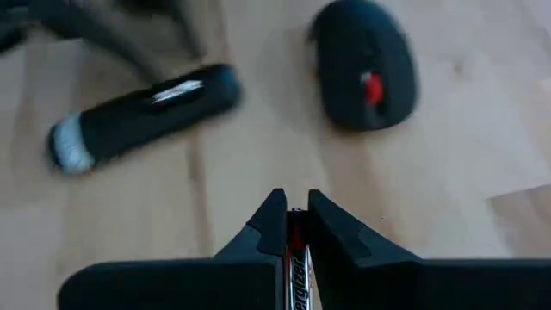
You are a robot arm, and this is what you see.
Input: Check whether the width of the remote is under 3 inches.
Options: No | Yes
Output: Yes
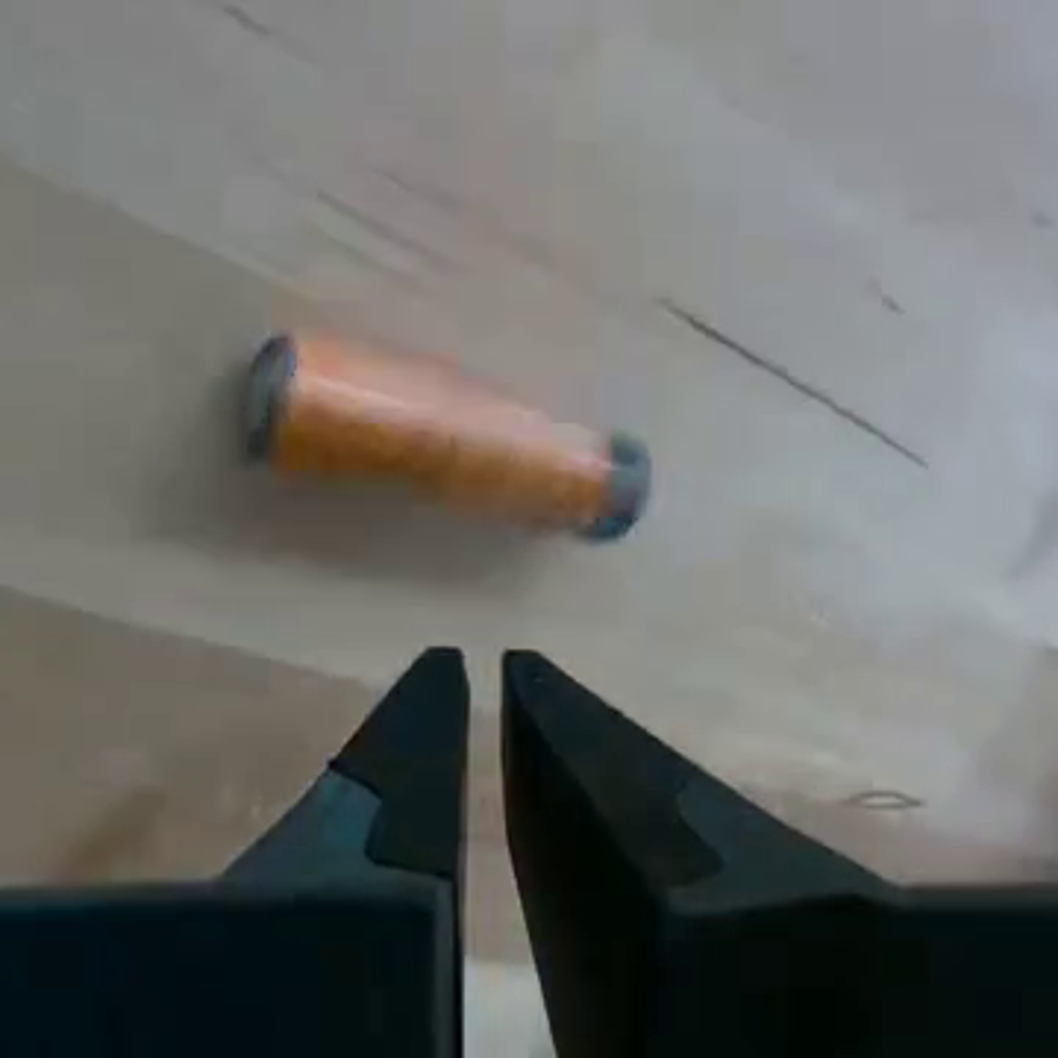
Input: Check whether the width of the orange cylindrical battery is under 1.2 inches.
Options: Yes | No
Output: Yes
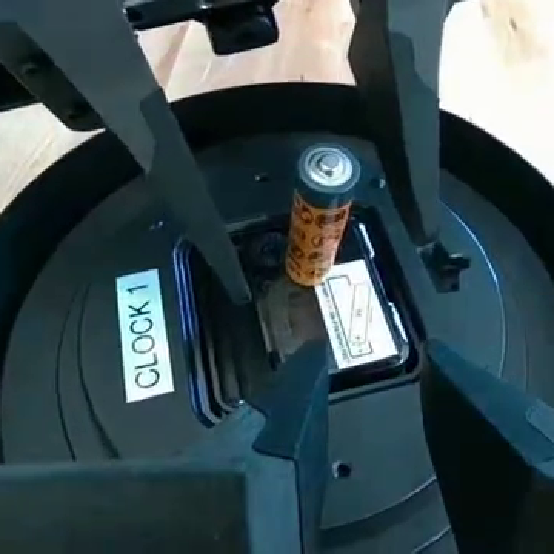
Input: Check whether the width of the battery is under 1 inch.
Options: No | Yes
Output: Yes
